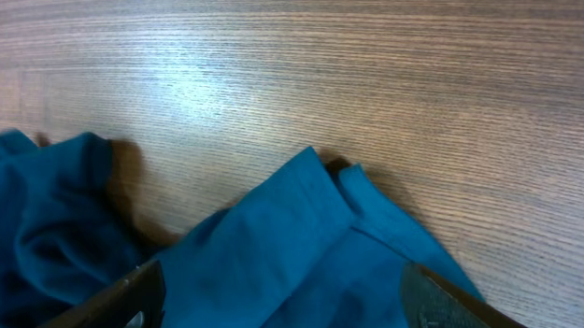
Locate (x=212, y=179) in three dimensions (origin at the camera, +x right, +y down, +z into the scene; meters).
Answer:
(-0.061, 0.012, 0.232)

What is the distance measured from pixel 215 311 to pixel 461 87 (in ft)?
0.672

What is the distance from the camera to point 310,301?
204 millimetres

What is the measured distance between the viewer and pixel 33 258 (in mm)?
226

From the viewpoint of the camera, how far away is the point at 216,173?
0.230 metres

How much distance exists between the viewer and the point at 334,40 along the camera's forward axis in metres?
0.197

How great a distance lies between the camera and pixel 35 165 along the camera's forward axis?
233 millimetres

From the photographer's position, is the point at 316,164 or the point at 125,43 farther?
the point at 125,43

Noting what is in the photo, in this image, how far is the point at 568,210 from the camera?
164 mm

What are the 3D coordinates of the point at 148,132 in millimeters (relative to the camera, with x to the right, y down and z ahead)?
(-119, -26, 248)

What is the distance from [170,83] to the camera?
0.783 feet

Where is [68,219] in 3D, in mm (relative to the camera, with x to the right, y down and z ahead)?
(-180, 44, 240)

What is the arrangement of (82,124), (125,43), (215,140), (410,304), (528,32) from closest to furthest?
(410,304) < (528,32) < (215,140) < (125,43) < (82,124)

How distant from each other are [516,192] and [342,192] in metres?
0.097

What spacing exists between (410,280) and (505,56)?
0.149m

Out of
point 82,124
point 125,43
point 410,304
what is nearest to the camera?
point 410,304

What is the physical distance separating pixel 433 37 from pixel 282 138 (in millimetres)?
111

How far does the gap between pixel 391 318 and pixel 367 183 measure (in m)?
0.090

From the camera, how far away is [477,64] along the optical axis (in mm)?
173

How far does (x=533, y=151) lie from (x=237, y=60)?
19.3 cm

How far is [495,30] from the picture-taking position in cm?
16.9

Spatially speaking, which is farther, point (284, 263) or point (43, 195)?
point (43, 195)
